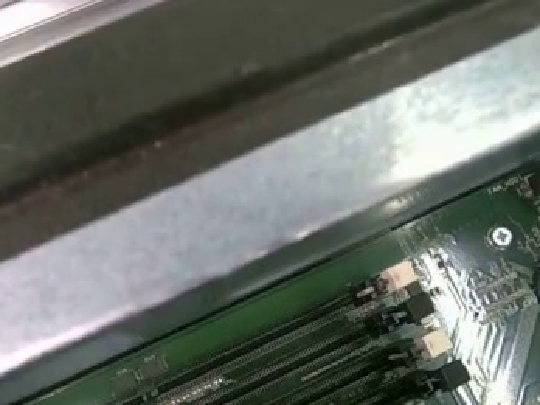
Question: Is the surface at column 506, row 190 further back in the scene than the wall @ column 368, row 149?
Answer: Yes.

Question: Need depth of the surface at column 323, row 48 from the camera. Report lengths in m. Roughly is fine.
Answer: Close to 0.04 m.

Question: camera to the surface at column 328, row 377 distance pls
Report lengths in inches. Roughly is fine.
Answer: It's roughly 7 in from the lens.

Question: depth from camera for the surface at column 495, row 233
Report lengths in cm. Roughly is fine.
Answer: The camera is 20 cm from the surface at column 495, row 233.

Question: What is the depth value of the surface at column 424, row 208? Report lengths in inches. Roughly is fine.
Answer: It's roughly 8 in from the lens.

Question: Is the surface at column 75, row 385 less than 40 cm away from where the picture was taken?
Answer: Yes.

